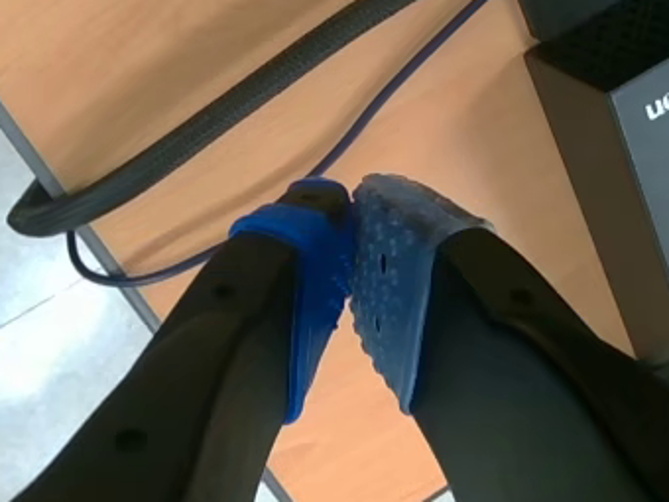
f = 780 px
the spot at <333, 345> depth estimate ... 44 centimeters
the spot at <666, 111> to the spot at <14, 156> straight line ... 89 centimeters
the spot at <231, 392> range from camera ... 8 centimeters
